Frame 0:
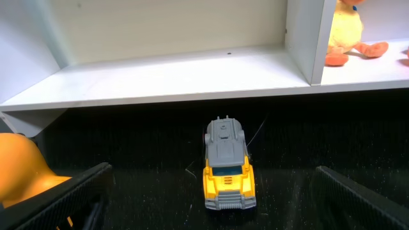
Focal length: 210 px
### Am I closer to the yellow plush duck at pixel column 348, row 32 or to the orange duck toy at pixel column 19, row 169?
orange duck toy

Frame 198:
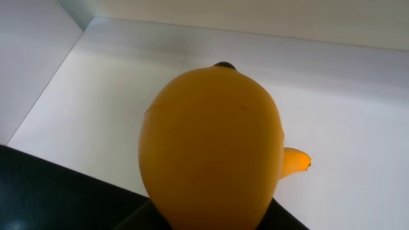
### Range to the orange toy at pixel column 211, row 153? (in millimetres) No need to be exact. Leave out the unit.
68

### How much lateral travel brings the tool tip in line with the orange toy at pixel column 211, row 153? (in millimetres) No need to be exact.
right: 4

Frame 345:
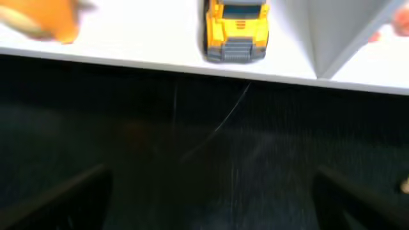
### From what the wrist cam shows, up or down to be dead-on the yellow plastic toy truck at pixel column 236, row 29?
up

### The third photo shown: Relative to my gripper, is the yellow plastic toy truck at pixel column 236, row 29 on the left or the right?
right

